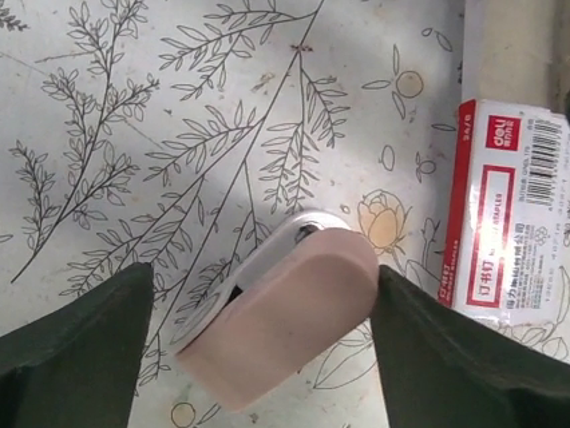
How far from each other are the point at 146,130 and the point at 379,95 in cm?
7.7

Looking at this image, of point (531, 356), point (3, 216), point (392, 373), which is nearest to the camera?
point (531, 356)

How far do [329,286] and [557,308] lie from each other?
4.22 inches

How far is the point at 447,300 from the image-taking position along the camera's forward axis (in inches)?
6.43

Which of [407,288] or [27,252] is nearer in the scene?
[407,288]

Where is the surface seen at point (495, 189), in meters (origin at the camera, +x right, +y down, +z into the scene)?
(0.064, -0.008, 0.158)

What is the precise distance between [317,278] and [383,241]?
5.9cm

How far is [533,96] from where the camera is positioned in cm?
17.9

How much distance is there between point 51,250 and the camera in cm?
16.1

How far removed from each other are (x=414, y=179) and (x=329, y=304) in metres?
0.069

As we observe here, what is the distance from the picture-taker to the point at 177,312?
0.167 meters

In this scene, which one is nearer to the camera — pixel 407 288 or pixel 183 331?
pixel 407 288

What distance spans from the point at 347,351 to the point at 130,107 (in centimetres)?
10.6

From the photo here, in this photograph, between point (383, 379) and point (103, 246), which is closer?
point (383, 379)

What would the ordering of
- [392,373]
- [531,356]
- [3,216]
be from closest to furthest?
1. [531,356]
2. [392,373]
3. [3,216]

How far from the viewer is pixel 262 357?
13.2 centimetres

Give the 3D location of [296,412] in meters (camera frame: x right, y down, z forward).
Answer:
(0.004, 0.066, 0.174)

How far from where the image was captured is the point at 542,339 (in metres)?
0.185

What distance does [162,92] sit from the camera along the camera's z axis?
0.537 ft

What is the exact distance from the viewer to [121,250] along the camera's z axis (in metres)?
0.164

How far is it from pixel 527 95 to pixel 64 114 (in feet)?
0.503

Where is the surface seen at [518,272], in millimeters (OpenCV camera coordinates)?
(71, 18, 160)

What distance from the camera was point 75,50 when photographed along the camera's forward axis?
0.523ft
